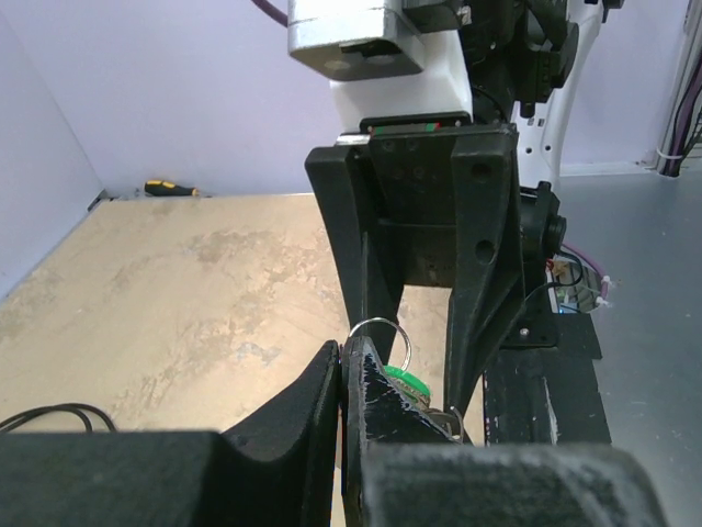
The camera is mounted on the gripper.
**Question:** What depth does the camera see point (601, 159) at?
**Answer:** ~751 millimetres

**Question:** How far do you reckon point (448, 126) is from point (112, 327)?
**Answer:** ~604 millimetres

**Question:** Please tell me the depth of point (122, 306) as seen from the camera.
**Answer:** ~680 millimetres

**Question:** Need depth of point (536, 194) from the camera.
**Answer:** ~463 millimetres

**Question:** closest to cam between point (448, 126) and point (112, 327)?
**Answer:** point (448, 126)

**Question:** Find the distance between point (670, 327) and the camera.
**Answer:** ~496 millimetres

**Question:** I'd like the distance from the camera to point (268, 395).
**Answer:** ~523 millimetres

